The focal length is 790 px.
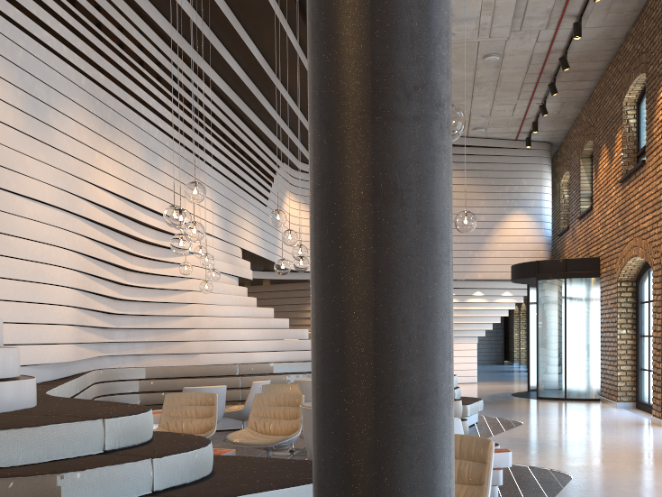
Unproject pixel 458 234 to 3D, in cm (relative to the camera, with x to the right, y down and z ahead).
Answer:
(318, -33, 1989)

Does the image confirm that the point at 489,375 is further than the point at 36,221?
Yes

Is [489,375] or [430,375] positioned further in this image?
[489,375]

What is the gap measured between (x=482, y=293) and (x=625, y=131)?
798cm

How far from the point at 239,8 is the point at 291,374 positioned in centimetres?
524

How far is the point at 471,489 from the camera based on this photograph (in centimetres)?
396

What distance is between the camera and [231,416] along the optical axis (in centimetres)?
975

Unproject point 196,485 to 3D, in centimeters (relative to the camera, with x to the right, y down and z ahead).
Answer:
(-68, 119, 391)

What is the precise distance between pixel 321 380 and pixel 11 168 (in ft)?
18.3

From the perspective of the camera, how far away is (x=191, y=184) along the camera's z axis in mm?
6240

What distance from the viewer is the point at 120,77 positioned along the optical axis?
9.24 metres

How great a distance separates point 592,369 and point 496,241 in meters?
5.60

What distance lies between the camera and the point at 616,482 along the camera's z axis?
6.65 m

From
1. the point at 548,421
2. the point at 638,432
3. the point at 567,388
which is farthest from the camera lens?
the point at 567,388

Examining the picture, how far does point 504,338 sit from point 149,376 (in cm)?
2993

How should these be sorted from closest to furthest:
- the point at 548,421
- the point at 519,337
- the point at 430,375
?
the point at 430,375 → the point at 548,421 → the point at 519,337

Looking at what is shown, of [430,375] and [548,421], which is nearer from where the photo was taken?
[430,375]

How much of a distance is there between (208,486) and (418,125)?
2.55 metres

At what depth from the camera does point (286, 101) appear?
1503 cm

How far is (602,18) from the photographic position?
500 inches

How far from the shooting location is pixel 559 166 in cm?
2075

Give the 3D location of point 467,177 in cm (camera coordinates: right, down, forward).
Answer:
(341, -175, 2009)

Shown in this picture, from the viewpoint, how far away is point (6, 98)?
6.84 meters
